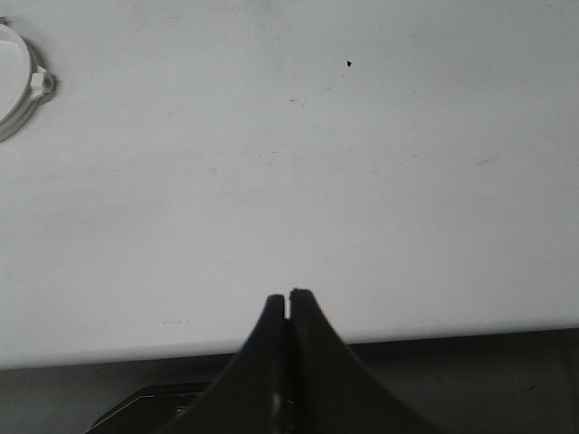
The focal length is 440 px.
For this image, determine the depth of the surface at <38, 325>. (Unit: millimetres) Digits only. 350
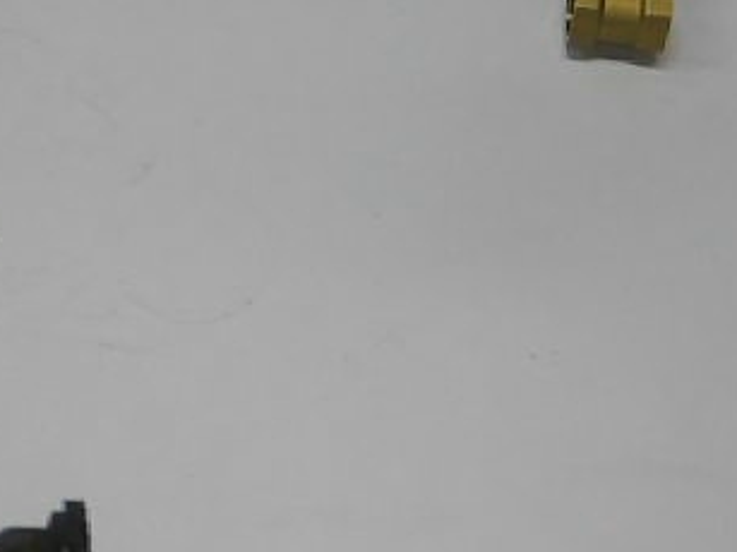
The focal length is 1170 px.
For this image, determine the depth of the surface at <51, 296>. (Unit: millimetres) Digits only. 364
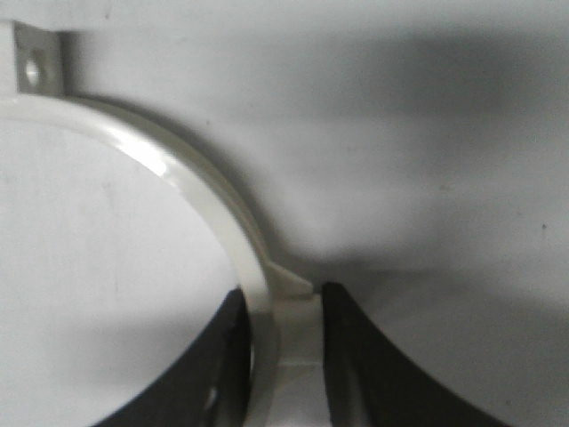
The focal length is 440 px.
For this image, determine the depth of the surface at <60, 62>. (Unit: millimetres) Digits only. 113
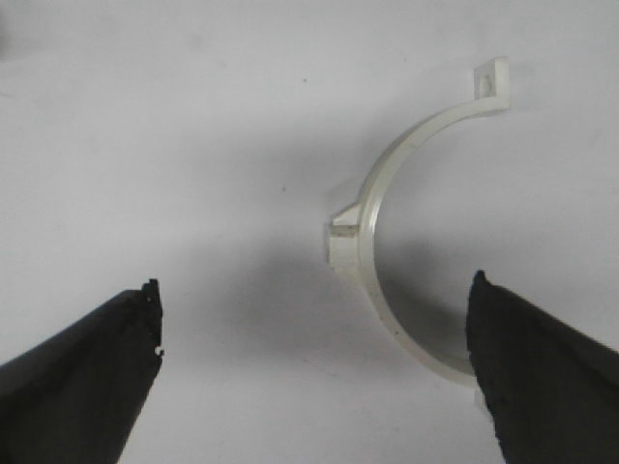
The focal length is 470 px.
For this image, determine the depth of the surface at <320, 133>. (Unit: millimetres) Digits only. 206
